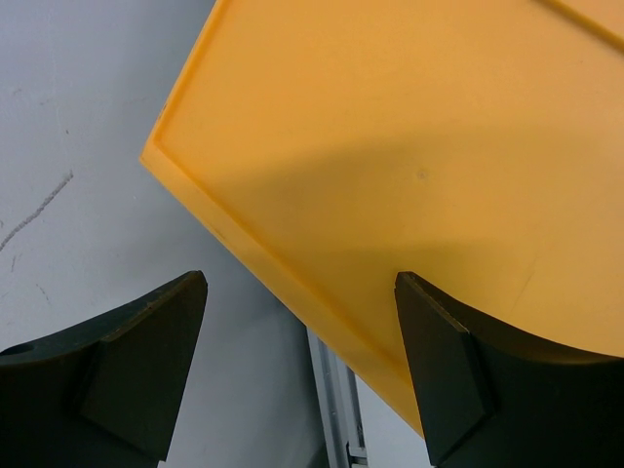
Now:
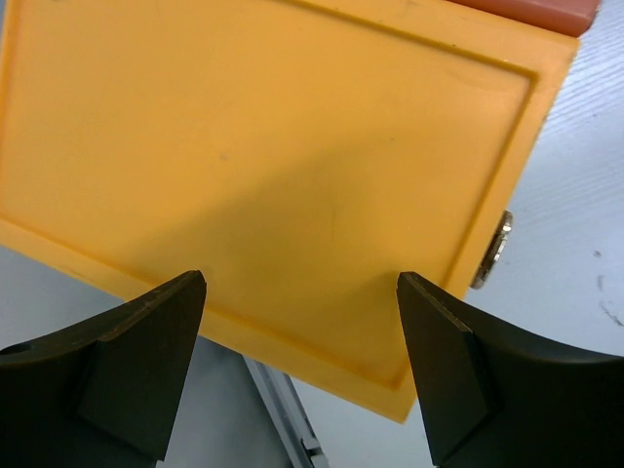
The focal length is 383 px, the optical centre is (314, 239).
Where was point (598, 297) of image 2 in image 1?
out of view
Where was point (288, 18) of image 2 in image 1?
[533, 34]
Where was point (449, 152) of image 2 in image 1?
out of view
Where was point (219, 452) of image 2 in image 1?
[264, 427]
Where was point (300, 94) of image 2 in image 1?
[518, 127]
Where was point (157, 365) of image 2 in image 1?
on the gripper
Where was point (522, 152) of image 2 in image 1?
out of view
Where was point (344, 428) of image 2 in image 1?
[397, 450]
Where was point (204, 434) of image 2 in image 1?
[255, 406]
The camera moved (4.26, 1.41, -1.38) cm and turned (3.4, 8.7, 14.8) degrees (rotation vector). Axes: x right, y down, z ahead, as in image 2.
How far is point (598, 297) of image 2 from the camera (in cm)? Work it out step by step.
In image 1: out of view, so can't triangulate
Estimated depth ≈ 27.5 cm
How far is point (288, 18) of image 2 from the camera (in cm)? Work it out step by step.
In image 1: (533, 34)
Lens distortion: small
Without the rotation = (533, 34) rotated by (-3.4, -8.7, -14.8) degrees = (407, 36)
Shift in x = 407 - 288 = 119 px
Pixels from centre = 407 - 314 = 93 px
Depth = (focal length × move right - pixels from centre × move ahead) / shift = (383 × 4.26 - 93 × (-1.38)) / 119 = (1631.58 - (-128.34)) / 119 = 1759.92 / 119 = 14.8 cm
